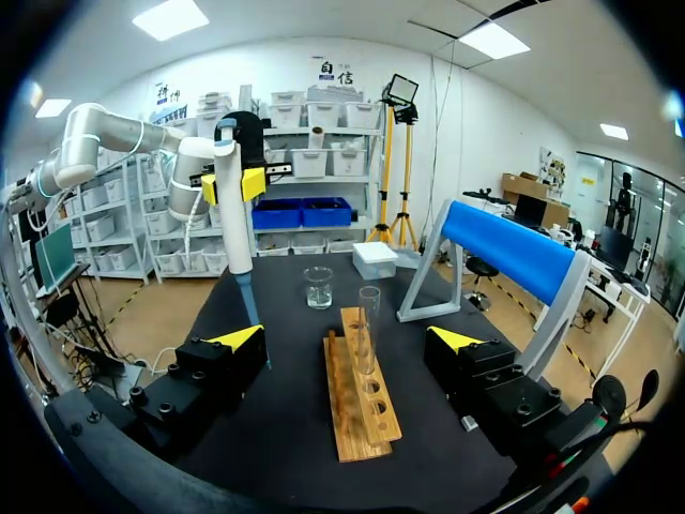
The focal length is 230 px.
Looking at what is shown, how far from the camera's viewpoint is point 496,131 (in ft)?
7.816

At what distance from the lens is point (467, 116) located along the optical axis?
2263mm

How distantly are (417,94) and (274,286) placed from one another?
262.1 centimetres

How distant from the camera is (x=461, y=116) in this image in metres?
2.257

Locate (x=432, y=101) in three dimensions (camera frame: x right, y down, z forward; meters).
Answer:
(1.023, -1.787, 2.125)

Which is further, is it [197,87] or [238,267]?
[197,87]

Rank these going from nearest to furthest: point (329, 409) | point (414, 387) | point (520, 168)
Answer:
point (329, 409) → point (414, 387) → point (520, 168)

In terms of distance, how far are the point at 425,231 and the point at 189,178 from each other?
9.124 ft

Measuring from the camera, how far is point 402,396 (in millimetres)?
295

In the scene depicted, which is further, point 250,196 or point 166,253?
point 166,253

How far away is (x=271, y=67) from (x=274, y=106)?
2.494 feet

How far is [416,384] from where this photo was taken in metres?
0.315

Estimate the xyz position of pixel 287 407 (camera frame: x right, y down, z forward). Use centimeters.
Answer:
(-9.0, 23.7, 27.3)

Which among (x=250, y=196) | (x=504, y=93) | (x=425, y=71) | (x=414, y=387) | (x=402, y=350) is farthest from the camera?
(x=504, y=93)

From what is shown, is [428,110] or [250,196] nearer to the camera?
[250,196]

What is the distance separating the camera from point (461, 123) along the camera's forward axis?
229.6 centimetres

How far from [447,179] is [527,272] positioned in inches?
107.49

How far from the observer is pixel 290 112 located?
1611mm

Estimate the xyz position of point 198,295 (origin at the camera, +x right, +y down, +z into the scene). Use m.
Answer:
(-1.379, 0.409, 1.742)

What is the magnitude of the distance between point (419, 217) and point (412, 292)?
93.41 inches

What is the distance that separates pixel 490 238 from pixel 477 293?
1.840 metres

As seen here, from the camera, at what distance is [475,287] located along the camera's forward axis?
1760 mm

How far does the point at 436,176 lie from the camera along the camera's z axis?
8.259 feet
